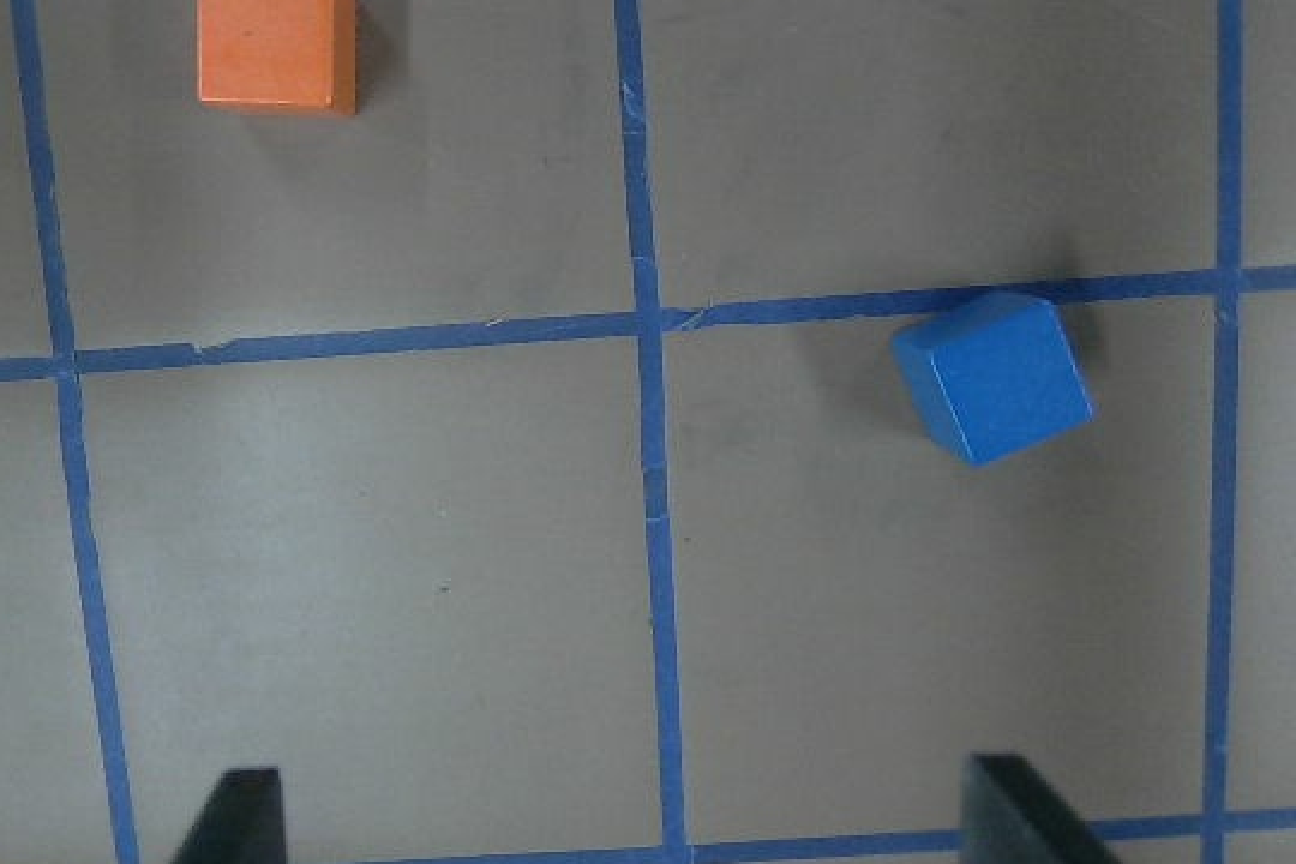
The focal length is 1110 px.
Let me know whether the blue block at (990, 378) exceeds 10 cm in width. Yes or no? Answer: no
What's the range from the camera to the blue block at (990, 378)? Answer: around 0.411 m
